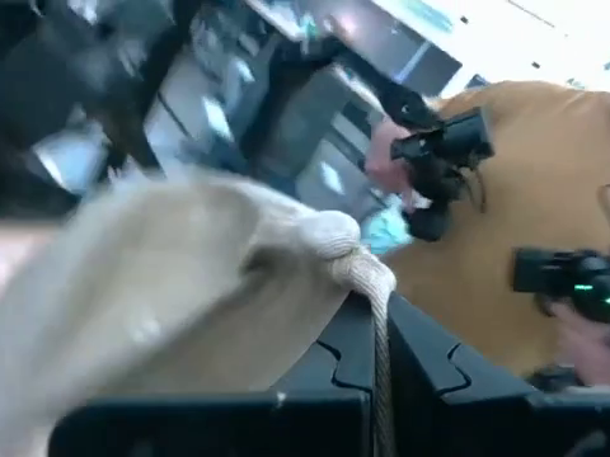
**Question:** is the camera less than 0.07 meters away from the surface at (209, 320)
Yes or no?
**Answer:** no

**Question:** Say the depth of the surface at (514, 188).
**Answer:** It's roughly 0.639 meters from the lens.

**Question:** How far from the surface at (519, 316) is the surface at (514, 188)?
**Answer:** Approximately 0.204 meters.

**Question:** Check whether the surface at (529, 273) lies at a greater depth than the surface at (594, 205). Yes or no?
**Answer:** no

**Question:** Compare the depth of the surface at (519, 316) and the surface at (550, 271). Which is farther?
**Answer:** Probably the surface at (519, 316).

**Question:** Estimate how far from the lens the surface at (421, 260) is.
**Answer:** About 0.723 meters from the camera.

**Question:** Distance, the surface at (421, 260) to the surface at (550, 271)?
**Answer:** Roughly 0.270 meters in a straight line.

